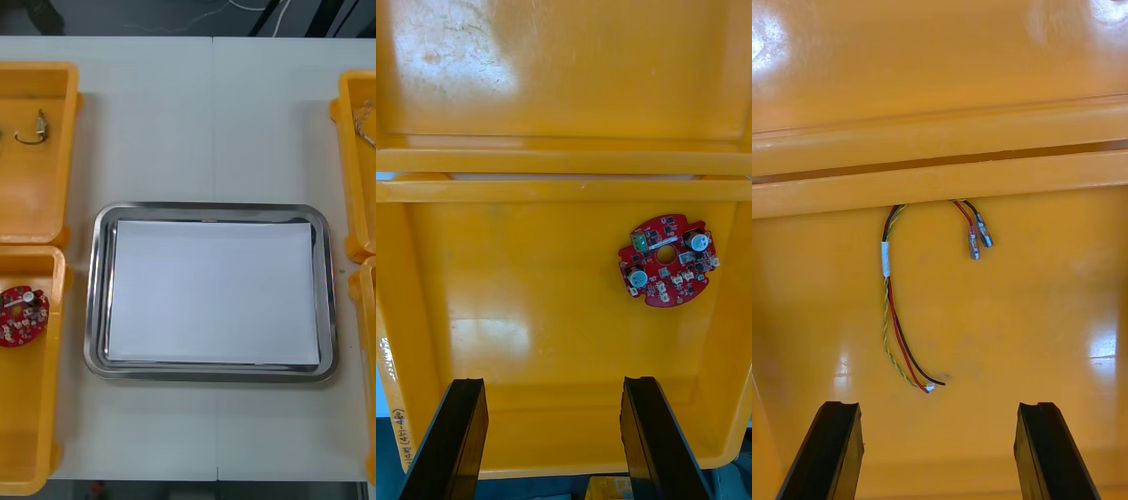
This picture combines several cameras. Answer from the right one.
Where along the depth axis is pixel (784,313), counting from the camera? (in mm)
about 244mm
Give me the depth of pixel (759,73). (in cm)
about 19cm
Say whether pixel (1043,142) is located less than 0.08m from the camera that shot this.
nope
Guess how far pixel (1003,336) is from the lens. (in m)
about 0.25m
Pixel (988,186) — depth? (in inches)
about 6in
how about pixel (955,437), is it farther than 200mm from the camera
yep
